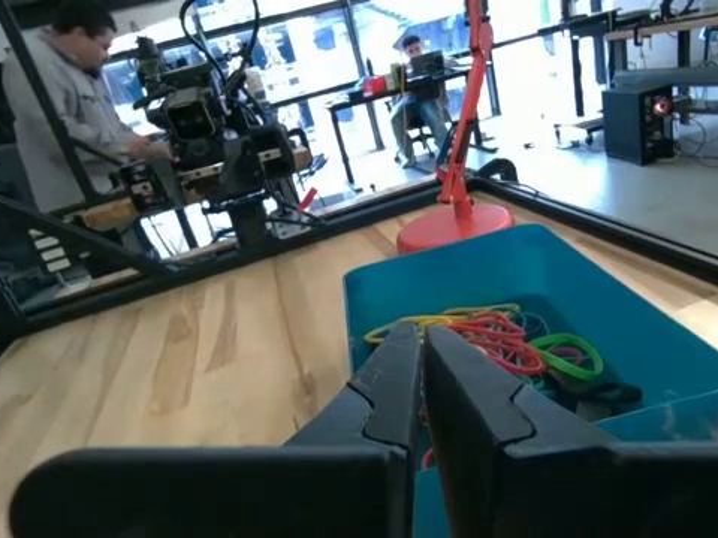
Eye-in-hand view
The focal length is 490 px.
distance between the surface at x=645, y=53 and the surface at x=424, y=206: 3.71 m
shallower of the surface at x=515, y=396 and the surface at x=666, y=199: The surface at x=515, y=396
the surface at x=560, y=123 camera range: 3.99 m
which farther the surface at x=424, y=206 or the surface at x=645, y=53: The surface at x=645, y=53
z offset the surface at x=521, y=144 from the surface at x=626, y=314: 4.13 m
